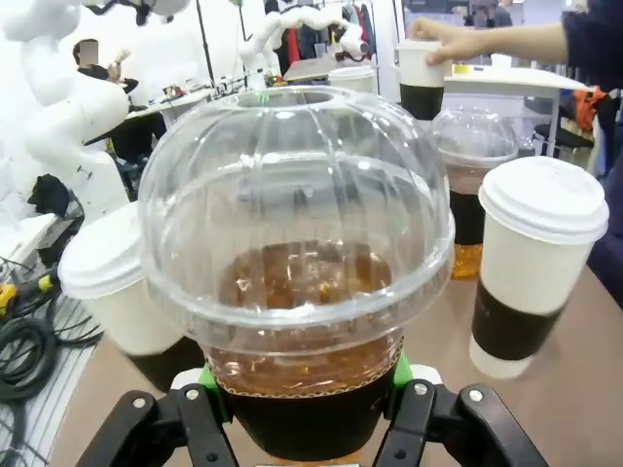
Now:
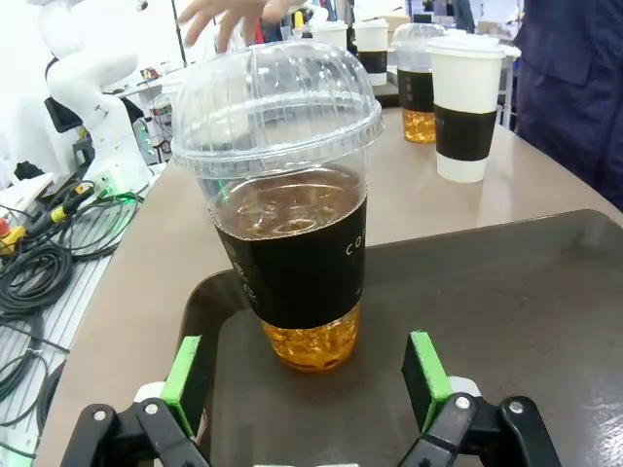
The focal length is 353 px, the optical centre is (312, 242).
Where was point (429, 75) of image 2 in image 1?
[477, 198]
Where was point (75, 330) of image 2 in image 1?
[52, 440]
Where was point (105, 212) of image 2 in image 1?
hidden
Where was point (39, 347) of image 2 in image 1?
[20, 447]
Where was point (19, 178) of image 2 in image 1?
[39, 192]
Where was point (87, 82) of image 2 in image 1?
[65, 139]
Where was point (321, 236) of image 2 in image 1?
moved
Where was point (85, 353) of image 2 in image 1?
out of view
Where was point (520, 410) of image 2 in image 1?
on the gripper
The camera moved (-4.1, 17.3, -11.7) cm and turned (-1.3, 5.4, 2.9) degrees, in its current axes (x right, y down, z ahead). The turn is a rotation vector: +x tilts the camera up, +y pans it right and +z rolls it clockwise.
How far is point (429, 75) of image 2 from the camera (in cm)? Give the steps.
Match in image 1: (477, 198)
Lens distortion: too large to triangulate
Depth by eye ≈ 42.5 cm
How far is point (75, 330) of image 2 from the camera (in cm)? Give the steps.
Match in image 1: (52, 440)
Lens distortion: too large to triangulate
Depth by eye ≈ 46.1 cm
